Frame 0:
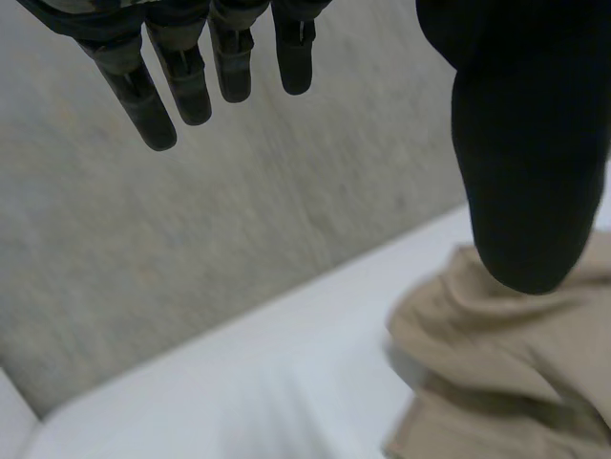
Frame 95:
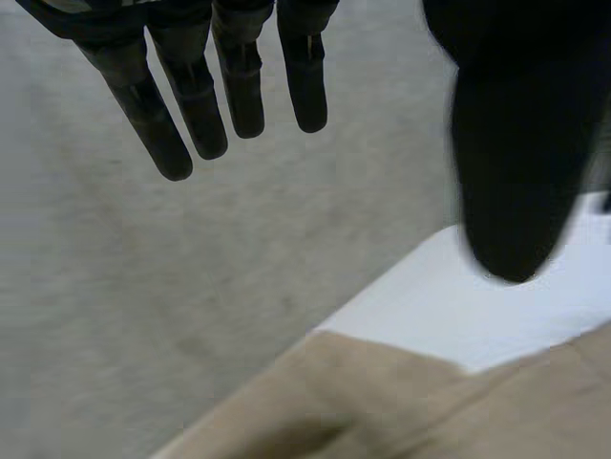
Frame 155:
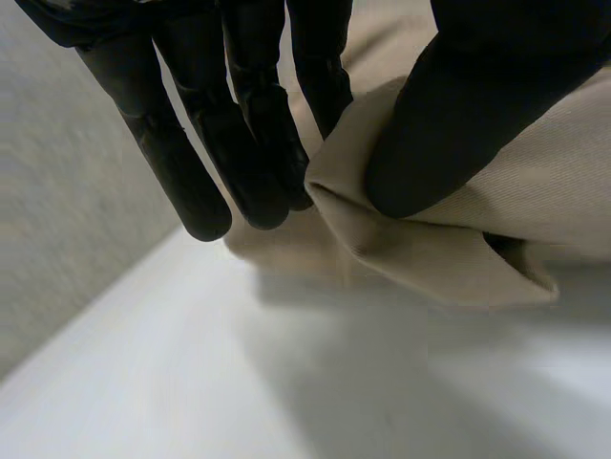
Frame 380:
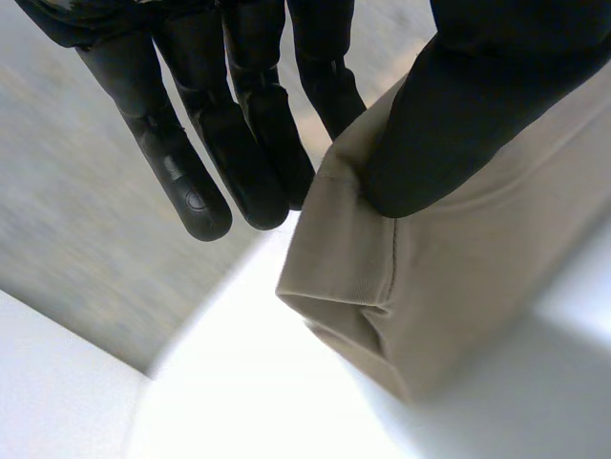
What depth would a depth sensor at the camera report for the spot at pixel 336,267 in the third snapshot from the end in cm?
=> 76.5 cm
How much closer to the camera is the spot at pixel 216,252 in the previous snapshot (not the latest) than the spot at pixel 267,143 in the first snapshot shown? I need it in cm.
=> 24.4 cm
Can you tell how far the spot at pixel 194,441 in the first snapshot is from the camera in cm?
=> 44.5 cm
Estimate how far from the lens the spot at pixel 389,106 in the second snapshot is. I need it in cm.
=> 89.2 cm
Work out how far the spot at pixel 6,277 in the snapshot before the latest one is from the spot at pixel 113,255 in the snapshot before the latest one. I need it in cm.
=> 13.4 cm
